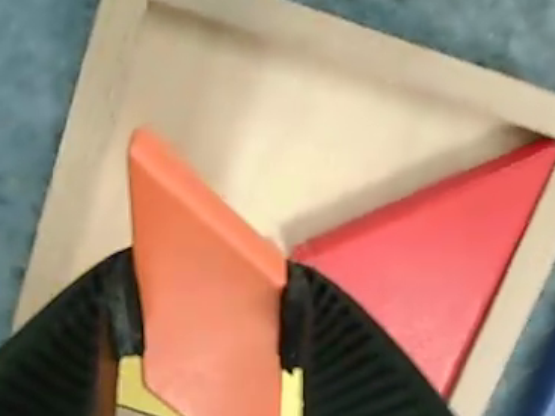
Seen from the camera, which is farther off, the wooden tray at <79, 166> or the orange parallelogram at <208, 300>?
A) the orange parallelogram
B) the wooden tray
B)
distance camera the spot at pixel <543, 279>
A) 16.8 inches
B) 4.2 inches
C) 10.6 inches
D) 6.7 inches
D)
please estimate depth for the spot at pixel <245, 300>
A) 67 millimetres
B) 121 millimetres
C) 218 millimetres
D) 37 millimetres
B)
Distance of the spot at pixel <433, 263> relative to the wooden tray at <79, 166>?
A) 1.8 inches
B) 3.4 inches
B)
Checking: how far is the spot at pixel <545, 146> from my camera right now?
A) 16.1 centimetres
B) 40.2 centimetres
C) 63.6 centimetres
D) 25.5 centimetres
A)
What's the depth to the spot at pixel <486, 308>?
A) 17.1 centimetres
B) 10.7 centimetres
A)
